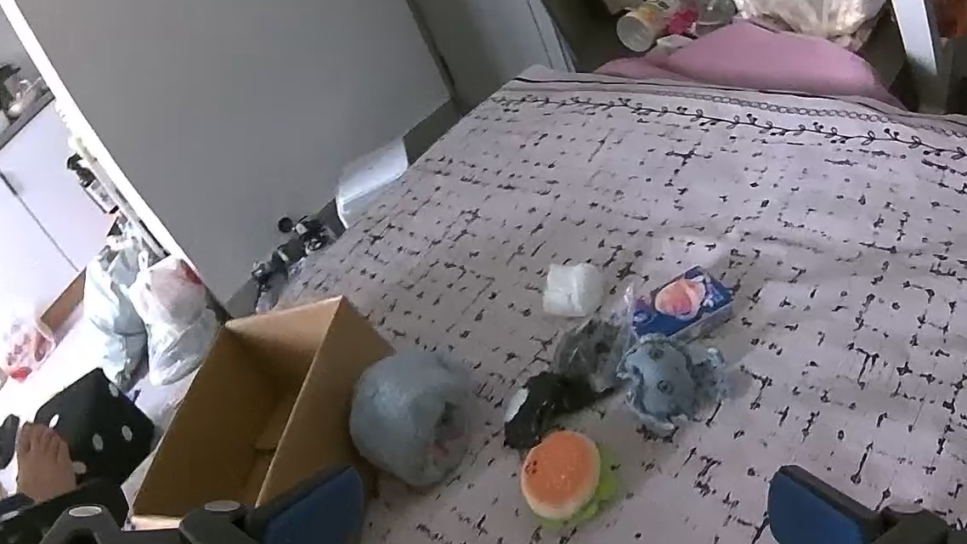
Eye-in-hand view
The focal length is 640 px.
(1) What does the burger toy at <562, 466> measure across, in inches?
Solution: about 2.1 in
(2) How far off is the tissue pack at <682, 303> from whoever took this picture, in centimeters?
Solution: about 43.9 cm
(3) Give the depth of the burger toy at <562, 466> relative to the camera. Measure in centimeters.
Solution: about 36.6 cm
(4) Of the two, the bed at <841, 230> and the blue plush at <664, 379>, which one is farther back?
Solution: the bed
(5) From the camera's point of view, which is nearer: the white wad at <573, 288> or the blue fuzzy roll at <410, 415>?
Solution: the blue fuzzy roll
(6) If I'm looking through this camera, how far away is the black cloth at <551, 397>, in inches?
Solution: about 15.9 in
